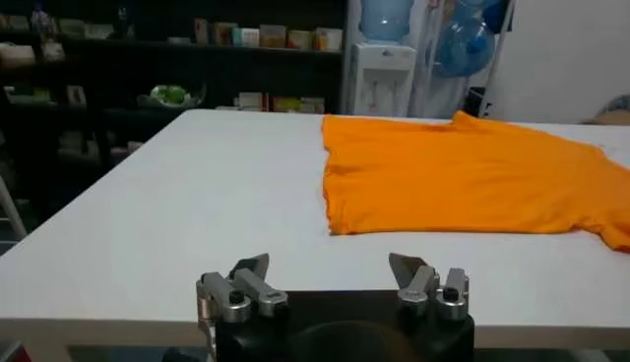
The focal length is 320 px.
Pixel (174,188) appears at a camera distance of 17.3 in.
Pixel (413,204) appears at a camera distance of 16.8 in.
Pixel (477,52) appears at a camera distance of 60.1 in.
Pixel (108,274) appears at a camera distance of 11.6 in.
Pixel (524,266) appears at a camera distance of 13.1 in.
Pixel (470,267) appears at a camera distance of 12.9 in.
